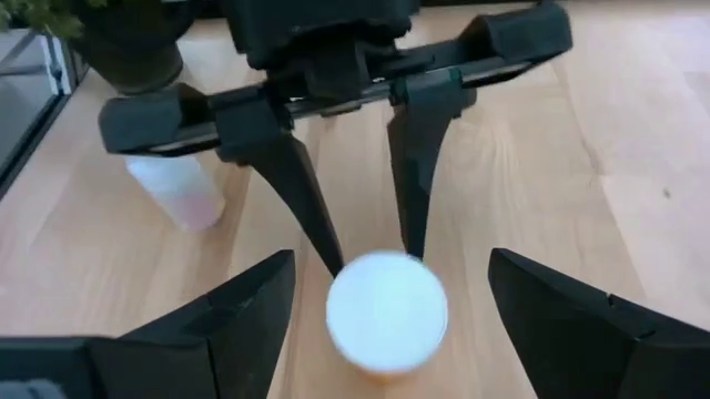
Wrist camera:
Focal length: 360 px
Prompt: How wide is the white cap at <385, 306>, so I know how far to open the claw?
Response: In reality, the white cap at <385, 306> is 44mm wide.

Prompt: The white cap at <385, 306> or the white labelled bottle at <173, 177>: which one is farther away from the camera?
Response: Between the white labelled bottle at <173, 177> and the white cap at <385, 306>, the one that lies farther from the camera is the white labelled bottle.

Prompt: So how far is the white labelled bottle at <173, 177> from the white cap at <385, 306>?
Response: In the real scene, the white labelled bottle at <173, 177> and the white cap at <385, 306> are separated by 135mm, point to point.

